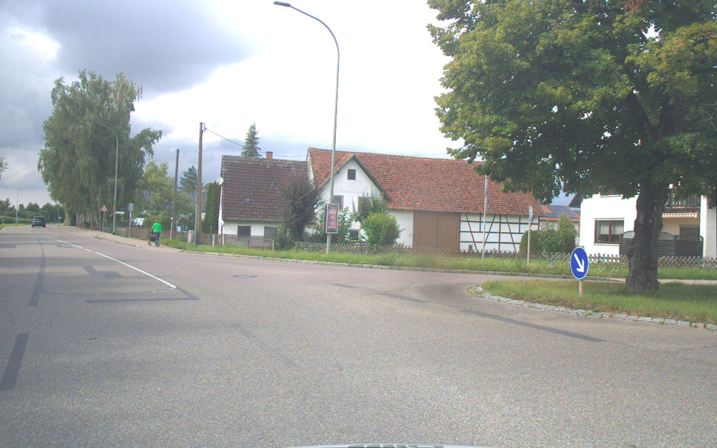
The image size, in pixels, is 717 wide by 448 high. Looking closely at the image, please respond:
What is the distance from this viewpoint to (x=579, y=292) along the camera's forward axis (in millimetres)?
13618

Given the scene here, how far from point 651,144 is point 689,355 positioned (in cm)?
664

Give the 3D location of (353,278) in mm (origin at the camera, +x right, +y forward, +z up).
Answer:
(-331, 17568, -1621)

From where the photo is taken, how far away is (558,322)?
32.1 feet

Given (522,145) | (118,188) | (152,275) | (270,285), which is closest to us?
(270,285)

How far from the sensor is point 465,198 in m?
53.2

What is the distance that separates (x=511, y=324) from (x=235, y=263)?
15882 millimetres

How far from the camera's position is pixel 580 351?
750cm

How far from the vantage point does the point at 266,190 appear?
163ft

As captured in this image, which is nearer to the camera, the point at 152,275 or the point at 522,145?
the point at 522,145

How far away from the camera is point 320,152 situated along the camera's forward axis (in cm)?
5307

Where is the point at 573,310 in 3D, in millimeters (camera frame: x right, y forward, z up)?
(3813, 10997, -1557)

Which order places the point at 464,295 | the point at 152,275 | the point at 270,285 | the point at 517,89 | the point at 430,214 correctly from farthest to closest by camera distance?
the point at 430,214, the point at 152,275, the point at 270,285, the point at 464,295, the point at 517,89

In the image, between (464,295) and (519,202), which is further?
(519,202)

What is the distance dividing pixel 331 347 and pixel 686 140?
903 cm

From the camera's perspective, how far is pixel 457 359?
684 centimetres

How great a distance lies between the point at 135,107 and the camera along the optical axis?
79.9m

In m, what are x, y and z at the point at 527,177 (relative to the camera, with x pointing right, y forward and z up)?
(4.42, 16.35, 1.09)

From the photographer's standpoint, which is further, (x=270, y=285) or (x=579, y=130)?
(x=270, y=285)

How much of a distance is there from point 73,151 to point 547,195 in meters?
67.3

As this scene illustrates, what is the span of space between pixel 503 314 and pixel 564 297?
180cm

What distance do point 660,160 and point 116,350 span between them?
11107 millimetres

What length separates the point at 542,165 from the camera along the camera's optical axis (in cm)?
1383
